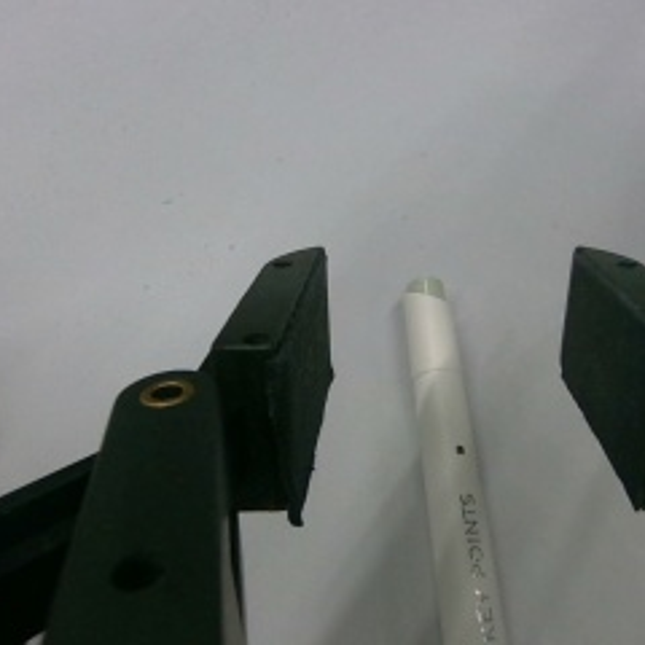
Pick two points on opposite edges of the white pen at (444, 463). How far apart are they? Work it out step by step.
Physical span ~ 1.2 cm
Edges: (422, 467), (475, 460)
Apparent span = sqrt((475 - 422)**2 + (467 - 460)**2) = 53 px
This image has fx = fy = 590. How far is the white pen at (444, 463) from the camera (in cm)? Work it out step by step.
Depth = focal length * physical span / apparent span = 590 * 1.2 / 53 = 13.4 cm
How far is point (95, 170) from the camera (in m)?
0.187
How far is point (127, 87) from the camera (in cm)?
20.8
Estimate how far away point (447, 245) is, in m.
0.173
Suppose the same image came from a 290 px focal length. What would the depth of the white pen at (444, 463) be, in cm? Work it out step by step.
Depth = focal length * physical span / apparent span = 290 * 1.2 / 53 = 6.6 cm
